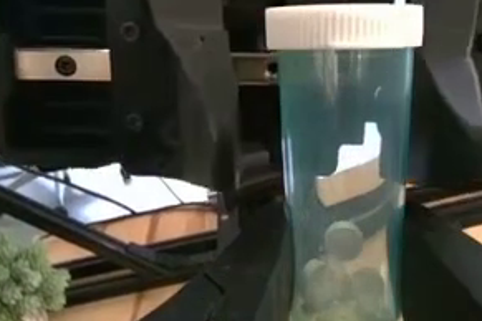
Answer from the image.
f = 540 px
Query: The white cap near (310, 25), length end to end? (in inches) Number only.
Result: 1.0
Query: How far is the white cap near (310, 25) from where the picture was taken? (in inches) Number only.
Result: 3.3
